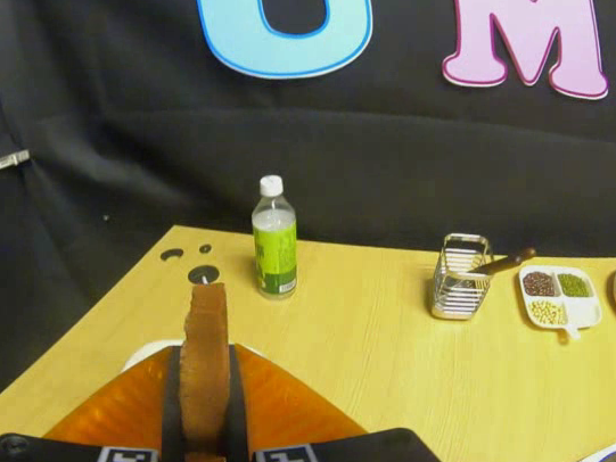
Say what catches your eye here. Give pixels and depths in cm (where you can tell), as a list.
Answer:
- utensil (461, 279): 48.2 cm
- green-labelled bottle (274, 237): 50.7 cm
- white plate (152, 349)
- wooden table (382, 370): 44.2 cm

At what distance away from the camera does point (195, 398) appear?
9.9cm

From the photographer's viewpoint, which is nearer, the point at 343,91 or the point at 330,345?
the point at 330,345

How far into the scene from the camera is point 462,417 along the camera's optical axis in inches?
14.40

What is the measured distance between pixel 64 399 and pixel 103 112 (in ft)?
2.004

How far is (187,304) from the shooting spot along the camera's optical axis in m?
0.549

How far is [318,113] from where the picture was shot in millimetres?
587

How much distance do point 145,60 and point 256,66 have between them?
21.1 cm

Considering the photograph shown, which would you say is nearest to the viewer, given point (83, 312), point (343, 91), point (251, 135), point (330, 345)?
point (330, 345)

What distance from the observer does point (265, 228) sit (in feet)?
1.649

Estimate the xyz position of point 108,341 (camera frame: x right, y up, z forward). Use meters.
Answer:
(-0.275, -0.193, 0.462)

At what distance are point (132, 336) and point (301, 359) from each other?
9.60 inches

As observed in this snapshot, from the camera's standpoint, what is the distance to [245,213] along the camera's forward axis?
2.394 ft

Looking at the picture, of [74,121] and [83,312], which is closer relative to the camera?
[74,121]

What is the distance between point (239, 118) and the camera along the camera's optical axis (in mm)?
610

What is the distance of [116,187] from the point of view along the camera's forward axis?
0.727 m

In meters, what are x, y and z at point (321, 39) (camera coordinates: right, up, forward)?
(0.039, 0.334, 0.509)

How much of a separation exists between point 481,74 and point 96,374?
756mm
